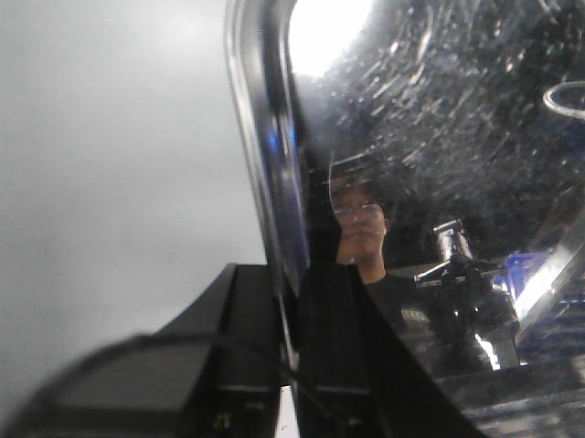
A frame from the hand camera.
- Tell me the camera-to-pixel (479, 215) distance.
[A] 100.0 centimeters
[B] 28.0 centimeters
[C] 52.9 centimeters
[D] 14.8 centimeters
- D
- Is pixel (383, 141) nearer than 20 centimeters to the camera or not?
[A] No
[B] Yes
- B
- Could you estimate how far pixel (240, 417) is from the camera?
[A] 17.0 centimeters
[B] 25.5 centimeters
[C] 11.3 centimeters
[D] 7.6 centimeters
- D
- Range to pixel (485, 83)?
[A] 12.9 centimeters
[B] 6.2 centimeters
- A
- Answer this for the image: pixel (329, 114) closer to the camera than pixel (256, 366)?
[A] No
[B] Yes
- A
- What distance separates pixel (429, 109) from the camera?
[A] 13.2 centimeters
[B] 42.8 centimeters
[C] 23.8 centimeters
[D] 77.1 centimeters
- A
